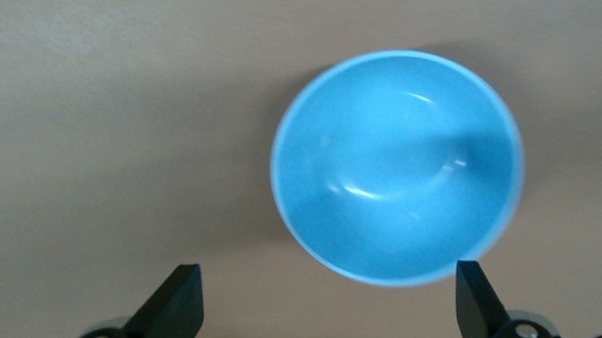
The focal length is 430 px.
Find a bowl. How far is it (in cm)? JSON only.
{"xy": [397, 151], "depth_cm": 27.6}
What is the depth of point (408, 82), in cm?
25.6
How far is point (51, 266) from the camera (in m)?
0.30
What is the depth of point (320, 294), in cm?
30.4
